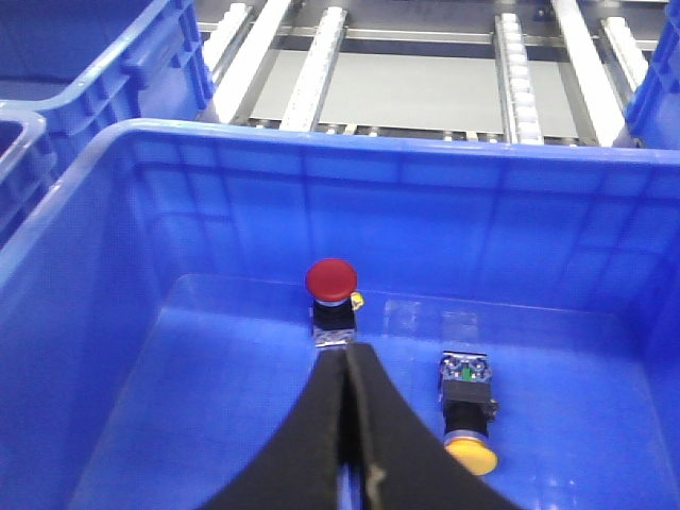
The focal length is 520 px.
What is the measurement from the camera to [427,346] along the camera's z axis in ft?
1.378

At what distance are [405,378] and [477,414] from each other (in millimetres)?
65

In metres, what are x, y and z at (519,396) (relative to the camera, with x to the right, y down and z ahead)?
(0.130, 0.114, 0.390)

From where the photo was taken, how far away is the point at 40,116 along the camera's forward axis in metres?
0.377

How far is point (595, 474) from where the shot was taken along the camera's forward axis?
350 mm

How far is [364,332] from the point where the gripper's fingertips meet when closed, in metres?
0.316

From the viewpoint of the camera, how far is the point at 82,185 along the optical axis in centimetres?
33.0

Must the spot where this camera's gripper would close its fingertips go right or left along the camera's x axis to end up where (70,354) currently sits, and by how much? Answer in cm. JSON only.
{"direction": "left", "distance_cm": 17.3}

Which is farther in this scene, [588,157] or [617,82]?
[617,82]

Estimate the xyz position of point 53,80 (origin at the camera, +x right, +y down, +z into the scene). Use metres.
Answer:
(-0.388, -0.219, 0.701)

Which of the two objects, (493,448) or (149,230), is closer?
(493,448)

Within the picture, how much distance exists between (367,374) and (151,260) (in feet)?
1.203

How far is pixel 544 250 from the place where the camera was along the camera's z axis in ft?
1.284

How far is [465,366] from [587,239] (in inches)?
4.97

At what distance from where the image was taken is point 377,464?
7.1cm

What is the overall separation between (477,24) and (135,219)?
28.63 inches

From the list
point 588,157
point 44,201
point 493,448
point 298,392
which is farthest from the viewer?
point 298,392

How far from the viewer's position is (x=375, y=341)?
16.70 inches

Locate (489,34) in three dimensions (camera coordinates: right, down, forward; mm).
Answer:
(250, -361, 903)

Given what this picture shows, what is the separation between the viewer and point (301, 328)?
1.425 ft

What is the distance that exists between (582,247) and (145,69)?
15.94 inches

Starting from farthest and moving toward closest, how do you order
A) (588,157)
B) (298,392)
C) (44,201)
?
1. (298,392)
2. (588,157)
3. (44,201)

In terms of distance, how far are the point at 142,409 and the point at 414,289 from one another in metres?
0.234

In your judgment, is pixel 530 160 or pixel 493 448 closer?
pixel 530 160

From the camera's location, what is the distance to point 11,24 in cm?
65.7

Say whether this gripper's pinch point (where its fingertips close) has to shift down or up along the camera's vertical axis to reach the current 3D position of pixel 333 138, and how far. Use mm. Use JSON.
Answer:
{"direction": "up", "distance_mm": 103}

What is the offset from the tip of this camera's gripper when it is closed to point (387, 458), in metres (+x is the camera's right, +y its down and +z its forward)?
(0.005, -0.002, -0.045)
